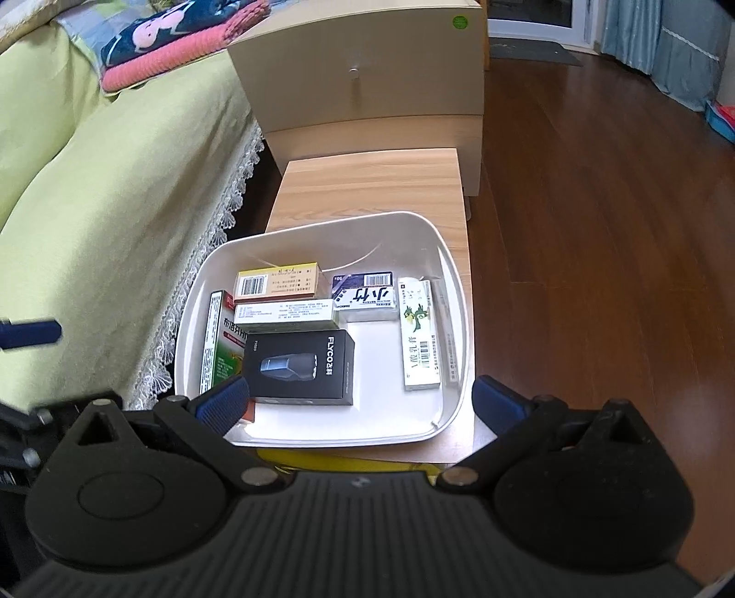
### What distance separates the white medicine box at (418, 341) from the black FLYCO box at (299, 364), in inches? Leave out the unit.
5.5

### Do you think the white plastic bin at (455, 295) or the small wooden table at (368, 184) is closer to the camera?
white plastic bin

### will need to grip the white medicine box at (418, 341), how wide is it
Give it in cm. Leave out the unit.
4.1

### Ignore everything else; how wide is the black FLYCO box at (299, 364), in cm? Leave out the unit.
8.4

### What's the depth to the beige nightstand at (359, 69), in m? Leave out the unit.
0.455

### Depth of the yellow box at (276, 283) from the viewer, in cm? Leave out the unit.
39.4

